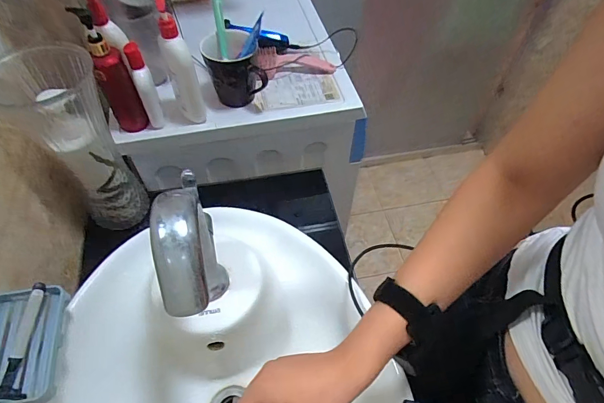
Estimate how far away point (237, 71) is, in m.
0.639
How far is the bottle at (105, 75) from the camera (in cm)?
60.5
